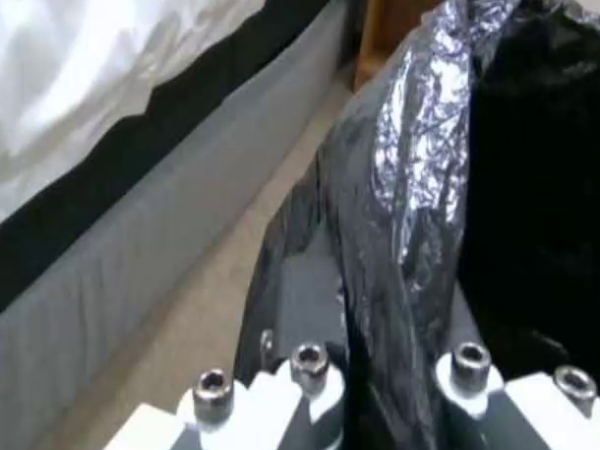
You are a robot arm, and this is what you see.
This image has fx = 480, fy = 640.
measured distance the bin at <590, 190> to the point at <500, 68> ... 6.6 cm
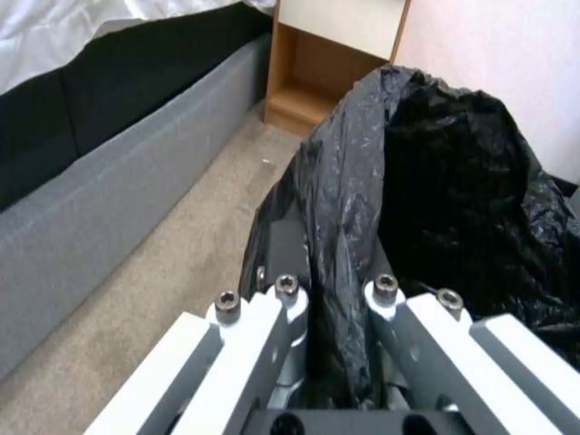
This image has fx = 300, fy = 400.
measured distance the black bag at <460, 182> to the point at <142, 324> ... 53.0 cm
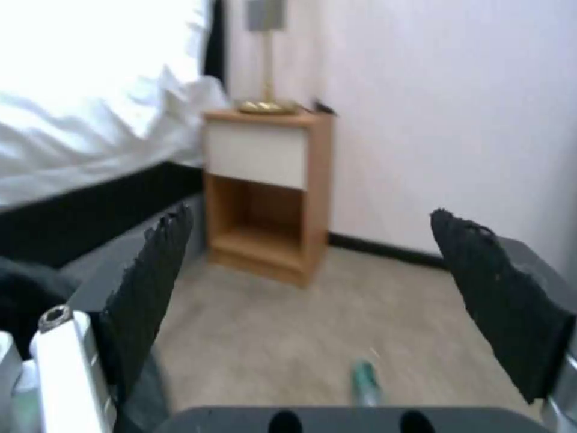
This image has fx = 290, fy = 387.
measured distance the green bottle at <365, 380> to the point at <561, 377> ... 64.0 cm
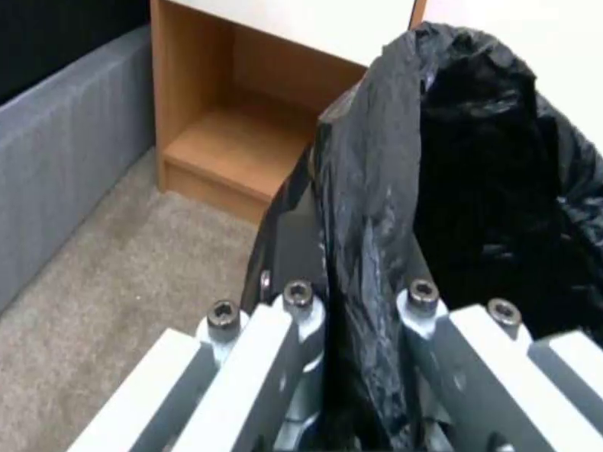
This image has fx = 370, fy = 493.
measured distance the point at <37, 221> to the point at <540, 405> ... 60.6 cm
